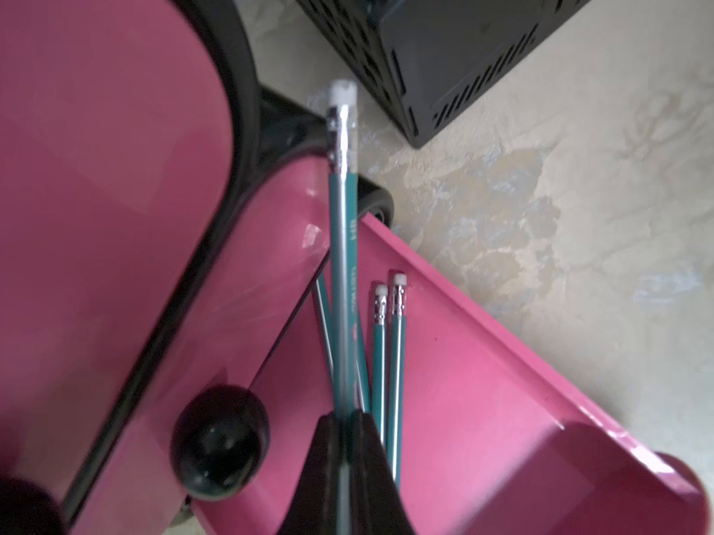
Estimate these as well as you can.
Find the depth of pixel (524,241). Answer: 15.2 cm from the camera.
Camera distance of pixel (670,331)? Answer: Estimated at 13.1 cm.
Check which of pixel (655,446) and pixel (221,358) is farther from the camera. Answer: The farther one is pixel (655,446).
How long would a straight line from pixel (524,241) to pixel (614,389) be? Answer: approx 7.2 cm
